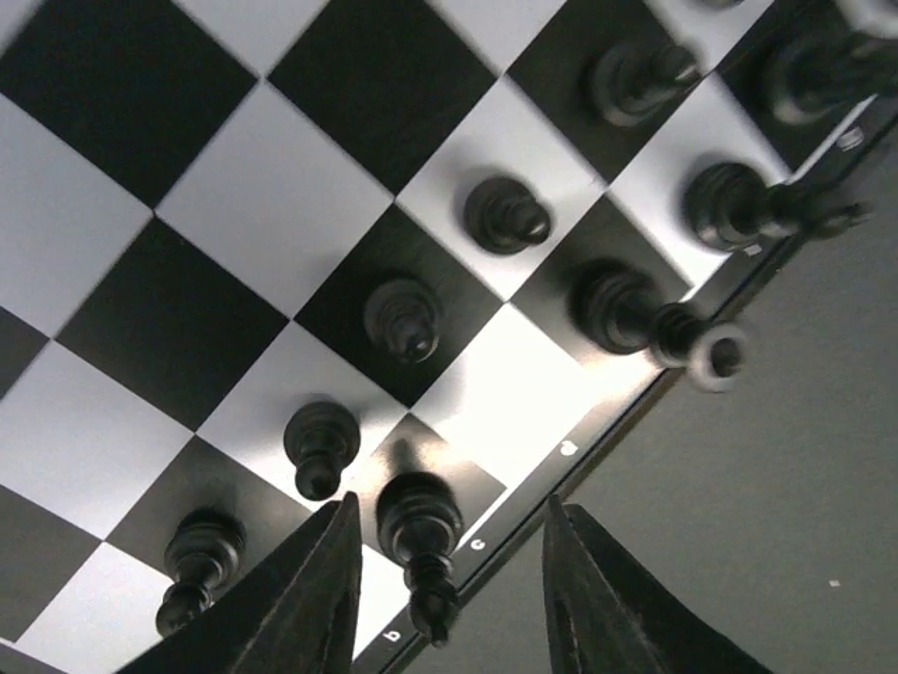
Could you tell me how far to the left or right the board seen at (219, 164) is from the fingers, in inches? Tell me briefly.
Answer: 1.7 inches left, more or less.
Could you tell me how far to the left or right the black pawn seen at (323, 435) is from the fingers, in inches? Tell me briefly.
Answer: 1.0 inches left, more or less.
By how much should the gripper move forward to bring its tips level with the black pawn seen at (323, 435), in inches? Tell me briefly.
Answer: Close to 0.7 inches.
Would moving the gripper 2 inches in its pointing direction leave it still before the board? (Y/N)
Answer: N
